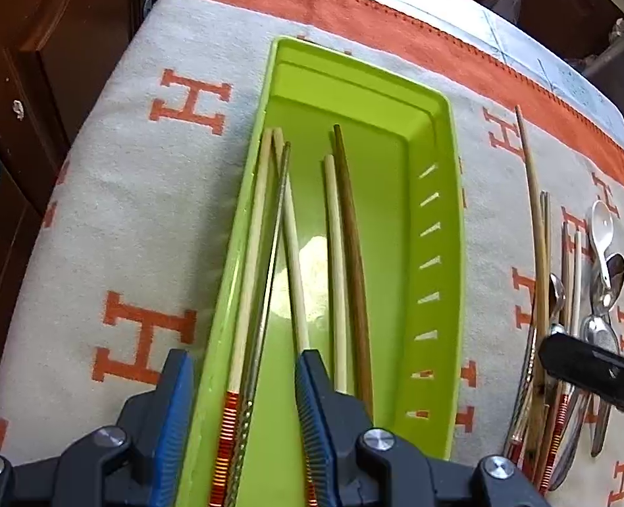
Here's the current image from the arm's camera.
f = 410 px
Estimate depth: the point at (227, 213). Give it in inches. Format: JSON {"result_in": 8.5}
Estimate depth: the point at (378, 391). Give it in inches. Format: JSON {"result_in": 8.3}
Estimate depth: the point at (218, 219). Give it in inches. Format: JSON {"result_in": 8.4}
